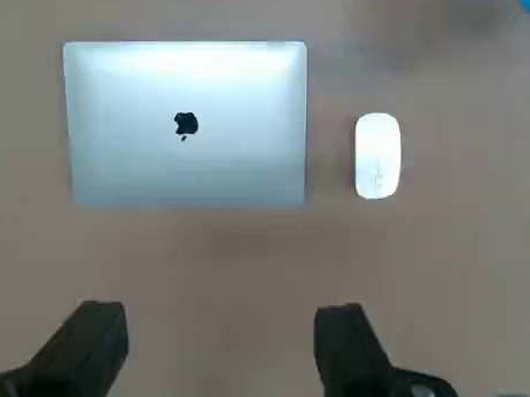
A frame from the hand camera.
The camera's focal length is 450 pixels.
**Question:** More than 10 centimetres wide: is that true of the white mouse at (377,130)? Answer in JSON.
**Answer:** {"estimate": false}

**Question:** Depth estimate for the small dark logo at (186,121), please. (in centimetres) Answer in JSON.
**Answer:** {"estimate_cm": 56.9}

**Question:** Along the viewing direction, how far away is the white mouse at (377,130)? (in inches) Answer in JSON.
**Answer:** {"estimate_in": 22.4}

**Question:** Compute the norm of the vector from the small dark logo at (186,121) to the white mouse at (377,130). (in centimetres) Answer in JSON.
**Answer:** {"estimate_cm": 24.5}

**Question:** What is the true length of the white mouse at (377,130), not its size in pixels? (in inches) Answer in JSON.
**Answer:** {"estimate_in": 4.4}

